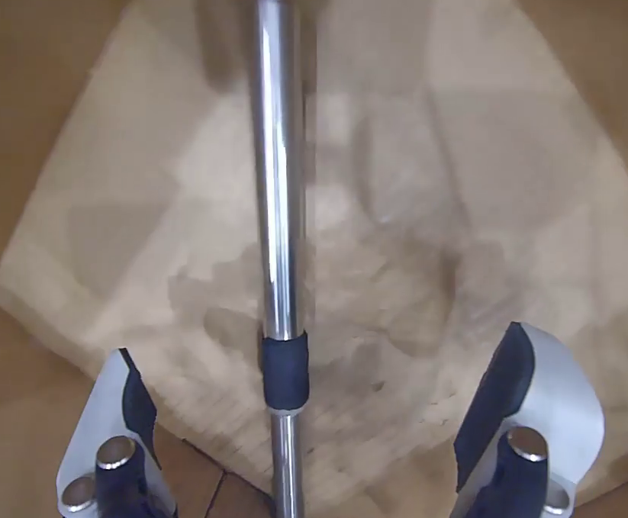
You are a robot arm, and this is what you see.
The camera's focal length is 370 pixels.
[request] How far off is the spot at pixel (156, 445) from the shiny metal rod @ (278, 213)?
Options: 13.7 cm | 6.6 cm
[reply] 13.7 cm
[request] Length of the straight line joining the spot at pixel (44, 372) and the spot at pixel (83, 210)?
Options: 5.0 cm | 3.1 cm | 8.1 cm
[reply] 8.1 cm
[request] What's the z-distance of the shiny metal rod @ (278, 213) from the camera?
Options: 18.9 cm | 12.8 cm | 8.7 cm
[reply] 12.8 cm
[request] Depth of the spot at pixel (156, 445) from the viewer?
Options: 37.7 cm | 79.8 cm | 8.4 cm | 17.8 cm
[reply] 17.8 cm
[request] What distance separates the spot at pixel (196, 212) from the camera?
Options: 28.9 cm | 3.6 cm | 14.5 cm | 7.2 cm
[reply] 14.5 cm
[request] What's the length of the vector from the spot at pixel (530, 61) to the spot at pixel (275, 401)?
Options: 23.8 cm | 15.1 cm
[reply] 15.1 cm
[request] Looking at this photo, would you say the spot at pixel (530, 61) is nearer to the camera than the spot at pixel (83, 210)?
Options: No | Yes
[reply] Yes
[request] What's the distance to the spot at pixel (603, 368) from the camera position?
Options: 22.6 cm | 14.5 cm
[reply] 14.5 cm
